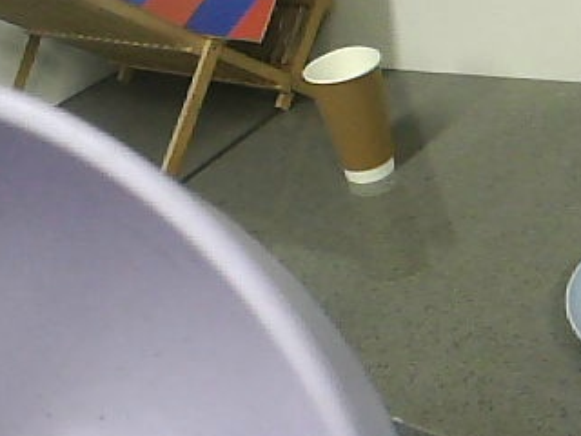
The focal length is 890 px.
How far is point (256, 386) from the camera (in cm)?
14.4
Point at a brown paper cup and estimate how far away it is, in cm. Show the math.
Location: (344, 79)
Endpoints: (339, 50), (359, 183)
Span in pixels = sqrt((359 - 339)**2 + (183 - 50)**2) = 134 px
Physical span ~ 15.0 cm
Depth = focal length * physical span / span in pixels = 890 * 15.0 / 134 = 99.6 cm
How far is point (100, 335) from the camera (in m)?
0.152
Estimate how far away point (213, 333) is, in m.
0.143
